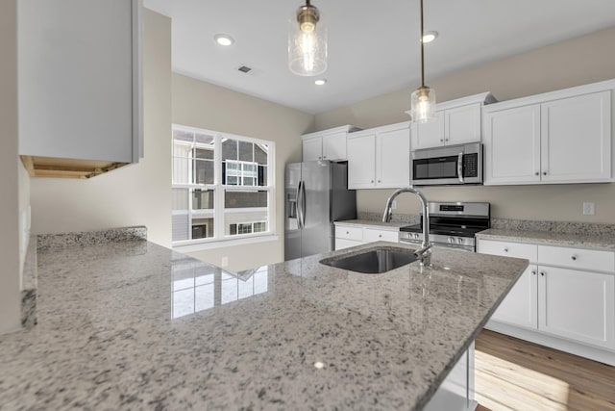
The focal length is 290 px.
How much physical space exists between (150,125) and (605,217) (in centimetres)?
390

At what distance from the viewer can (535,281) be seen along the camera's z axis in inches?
94.8

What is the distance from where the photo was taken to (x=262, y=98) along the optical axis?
13.7 feet

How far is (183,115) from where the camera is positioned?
3.40 meters

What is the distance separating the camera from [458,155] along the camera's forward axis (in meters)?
2.98

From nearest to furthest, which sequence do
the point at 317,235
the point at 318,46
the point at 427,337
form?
the point at 427,337, the point at 318,46, the point at 317,235

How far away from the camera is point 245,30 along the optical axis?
8.19ft

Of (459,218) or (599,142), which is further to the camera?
(459,218)

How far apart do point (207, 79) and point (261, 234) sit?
2.18 meters

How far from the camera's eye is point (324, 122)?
4.83 metres

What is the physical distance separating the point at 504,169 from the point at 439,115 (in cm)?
87

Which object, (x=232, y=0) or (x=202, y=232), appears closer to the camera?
(x=232, y=0)

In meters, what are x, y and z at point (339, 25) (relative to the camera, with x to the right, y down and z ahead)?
(0.27, -1.53, 2.45)

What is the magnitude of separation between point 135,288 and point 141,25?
955mm

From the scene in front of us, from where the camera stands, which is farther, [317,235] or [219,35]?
[317,235]

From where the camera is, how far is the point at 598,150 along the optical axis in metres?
2.32

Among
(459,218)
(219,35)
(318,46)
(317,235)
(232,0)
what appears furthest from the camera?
(317,235)

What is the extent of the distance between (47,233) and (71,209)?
189 mm

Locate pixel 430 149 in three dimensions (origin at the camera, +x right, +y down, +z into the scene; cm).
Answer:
(138, -63, 324)

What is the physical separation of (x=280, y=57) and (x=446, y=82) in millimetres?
1999

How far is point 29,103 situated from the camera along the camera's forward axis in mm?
822

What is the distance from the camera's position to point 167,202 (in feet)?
7.67

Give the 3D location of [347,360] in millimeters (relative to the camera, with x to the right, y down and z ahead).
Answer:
(77, 297, 552)
